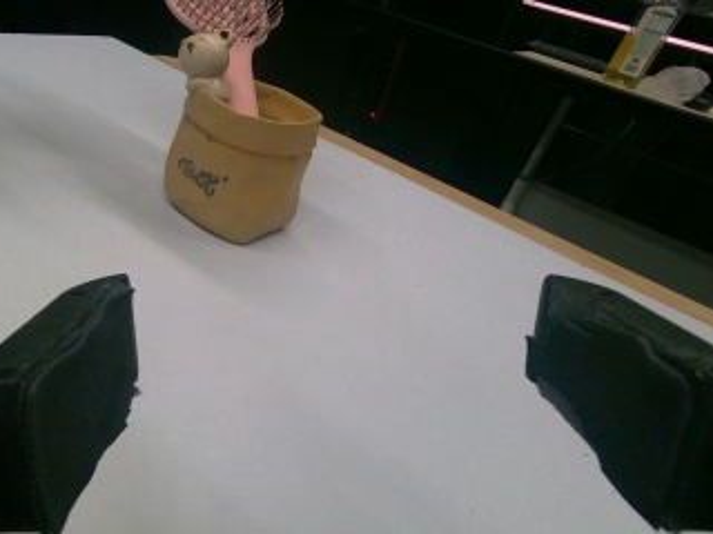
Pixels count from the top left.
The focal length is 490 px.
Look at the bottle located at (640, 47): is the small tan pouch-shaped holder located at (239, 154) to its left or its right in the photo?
Left.

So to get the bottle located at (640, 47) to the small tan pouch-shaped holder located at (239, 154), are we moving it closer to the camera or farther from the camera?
Closer.

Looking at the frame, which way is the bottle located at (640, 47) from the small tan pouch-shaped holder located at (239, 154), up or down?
Up.

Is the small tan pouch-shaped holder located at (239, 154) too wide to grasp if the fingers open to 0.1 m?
Nope.

